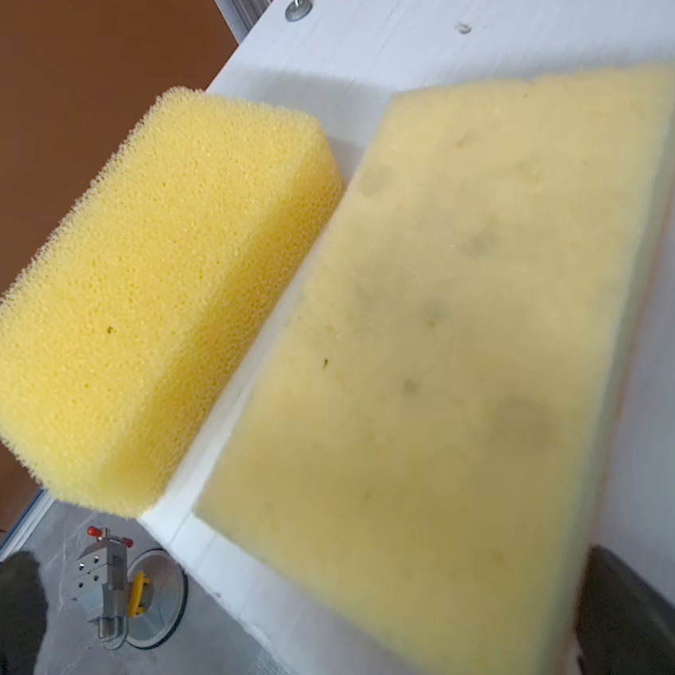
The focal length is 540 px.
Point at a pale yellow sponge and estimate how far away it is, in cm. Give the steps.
Location: (98, 359)
Endpoints: (31, 471), (254, 103)
Span in pixels = sqrt((254 - 31)**2 + (471 - 103)**2) = 430 px
Physical span ~ 11.1 cm
Distance from the camera = focal length * physical span / span in pixels = 540 * 11.1 / 430 = 13.9 cm
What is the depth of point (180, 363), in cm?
13.3
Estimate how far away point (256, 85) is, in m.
0.217
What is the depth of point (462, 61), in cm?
17.9
